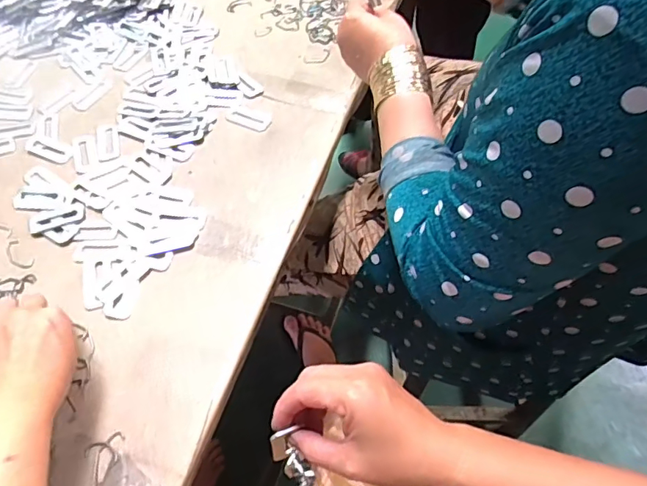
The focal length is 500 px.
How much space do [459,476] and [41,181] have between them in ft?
1.814

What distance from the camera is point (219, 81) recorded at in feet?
2.224

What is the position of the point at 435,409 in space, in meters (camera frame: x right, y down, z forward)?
(0.251, 0.374, 1.122)

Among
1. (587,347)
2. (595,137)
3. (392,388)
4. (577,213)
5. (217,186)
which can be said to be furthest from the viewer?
(217,186)

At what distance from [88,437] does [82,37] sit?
0.582 metres

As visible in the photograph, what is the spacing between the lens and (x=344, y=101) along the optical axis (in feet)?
2.167

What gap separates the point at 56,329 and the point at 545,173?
0.378 meters

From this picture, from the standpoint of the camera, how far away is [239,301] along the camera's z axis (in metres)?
0.514

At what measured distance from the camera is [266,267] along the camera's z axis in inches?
20.93

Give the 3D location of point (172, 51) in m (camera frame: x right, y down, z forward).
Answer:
(-0.216, -0.274, 0.716)

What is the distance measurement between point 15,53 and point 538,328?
796mm

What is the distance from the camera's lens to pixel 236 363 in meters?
0.477

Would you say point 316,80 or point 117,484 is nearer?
point 117,484

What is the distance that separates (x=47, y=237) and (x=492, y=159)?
18.85 inches

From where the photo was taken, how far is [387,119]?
1.641ft

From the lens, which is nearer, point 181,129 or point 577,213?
point 577,213

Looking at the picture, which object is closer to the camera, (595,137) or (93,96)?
(595,137)

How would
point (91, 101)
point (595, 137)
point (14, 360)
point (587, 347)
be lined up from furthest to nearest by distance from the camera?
point (91, 101), point (587, 347), point (14, 360), point (595, 137)

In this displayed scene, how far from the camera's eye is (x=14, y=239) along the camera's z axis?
0.554 metres

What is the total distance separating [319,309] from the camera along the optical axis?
1.254m

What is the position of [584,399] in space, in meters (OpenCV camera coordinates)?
(0.619, 0.371, 1.180)

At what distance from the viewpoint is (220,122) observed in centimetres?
64.5

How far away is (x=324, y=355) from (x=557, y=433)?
0.549 metres
